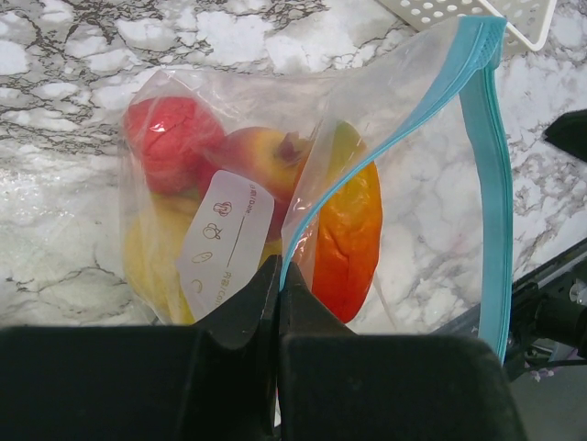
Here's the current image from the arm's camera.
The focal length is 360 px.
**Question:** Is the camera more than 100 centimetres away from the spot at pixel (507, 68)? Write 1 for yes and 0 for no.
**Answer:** 0

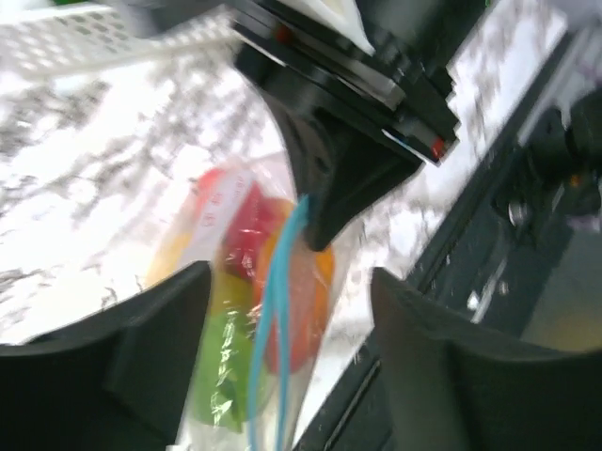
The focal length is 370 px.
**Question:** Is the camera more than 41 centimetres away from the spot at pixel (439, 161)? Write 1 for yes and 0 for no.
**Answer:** 0

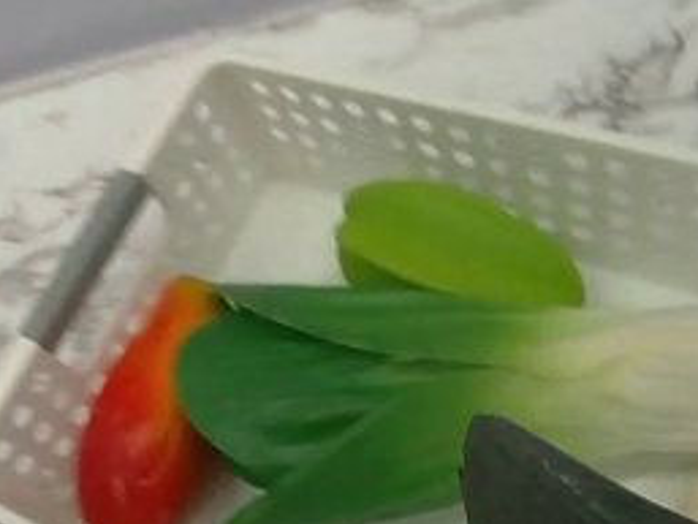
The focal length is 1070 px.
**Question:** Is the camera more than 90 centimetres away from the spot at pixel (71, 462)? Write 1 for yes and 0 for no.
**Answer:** 0

